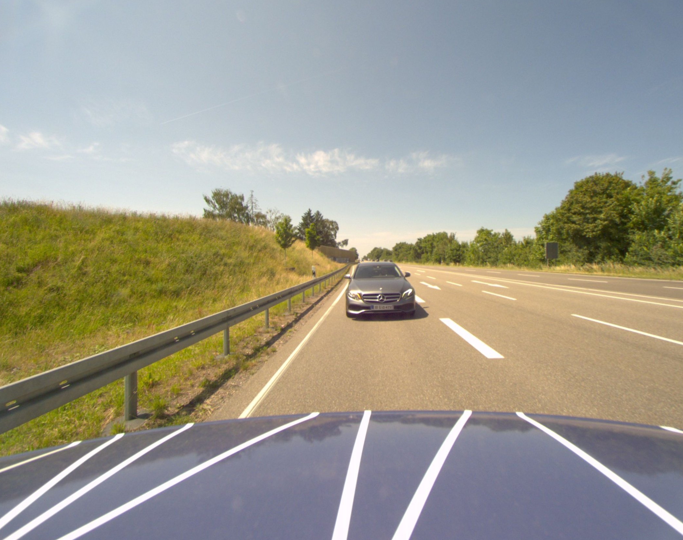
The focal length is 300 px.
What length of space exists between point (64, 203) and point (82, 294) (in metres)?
9.31

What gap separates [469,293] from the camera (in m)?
13.3

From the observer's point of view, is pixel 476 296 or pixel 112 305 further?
pixel 112 305

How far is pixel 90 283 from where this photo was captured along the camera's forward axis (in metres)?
16.4

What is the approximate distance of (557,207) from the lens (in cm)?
3087

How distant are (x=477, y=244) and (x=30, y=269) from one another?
178ft

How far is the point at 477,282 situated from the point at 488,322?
12.6 metres

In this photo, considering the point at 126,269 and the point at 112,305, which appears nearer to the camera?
the point at 112,305

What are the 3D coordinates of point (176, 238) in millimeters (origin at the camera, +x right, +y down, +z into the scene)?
(-11765, -2318, 22646)

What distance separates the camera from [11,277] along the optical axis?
15240 millimetres

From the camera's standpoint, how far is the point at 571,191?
88.5ft

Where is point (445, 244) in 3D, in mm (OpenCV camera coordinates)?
(25356, -6109, 69217)

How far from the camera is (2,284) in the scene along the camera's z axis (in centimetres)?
1481

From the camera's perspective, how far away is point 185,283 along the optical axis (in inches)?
731

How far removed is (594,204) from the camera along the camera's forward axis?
23.6 meters

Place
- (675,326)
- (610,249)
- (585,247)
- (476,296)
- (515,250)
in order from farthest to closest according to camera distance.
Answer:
(515,250)
(585,247)
(610,249)
(476,296)
(675,326)

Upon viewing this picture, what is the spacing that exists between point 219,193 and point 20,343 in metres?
60.1

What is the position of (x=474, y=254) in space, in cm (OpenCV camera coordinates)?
(2441, -280, 5194)

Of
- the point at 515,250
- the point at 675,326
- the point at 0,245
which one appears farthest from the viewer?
the point at 515,250

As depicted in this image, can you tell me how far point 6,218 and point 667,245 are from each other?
136 ft

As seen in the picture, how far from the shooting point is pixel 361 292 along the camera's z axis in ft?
26.4

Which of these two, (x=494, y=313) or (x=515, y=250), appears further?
(x=515, y=250)

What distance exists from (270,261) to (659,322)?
2586cm
